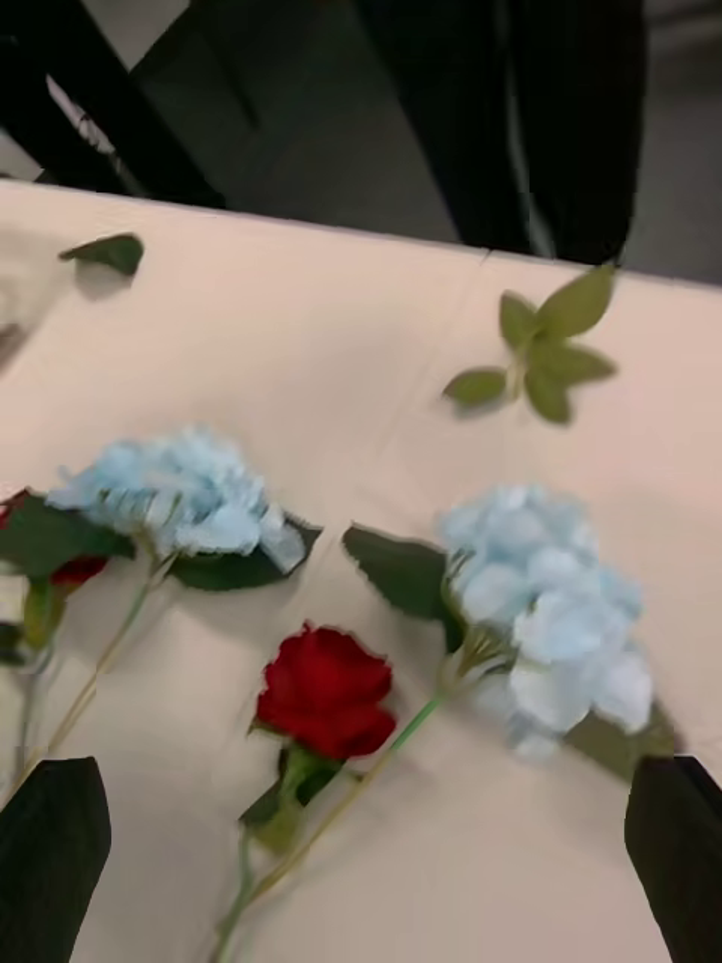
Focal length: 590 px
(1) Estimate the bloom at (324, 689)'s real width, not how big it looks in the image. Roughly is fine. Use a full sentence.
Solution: To grasp the bloom at (324, 689), the gripper must open about 8 centimetres.
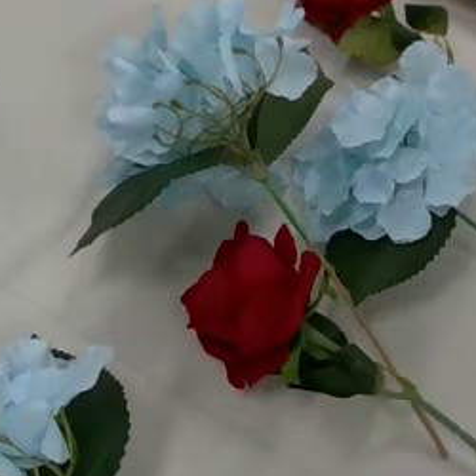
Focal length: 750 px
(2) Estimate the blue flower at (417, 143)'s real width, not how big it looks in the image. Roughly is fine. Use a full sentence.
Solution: To grasp the blue flower at (417, 143), the gripper must open about 9 centimetres.
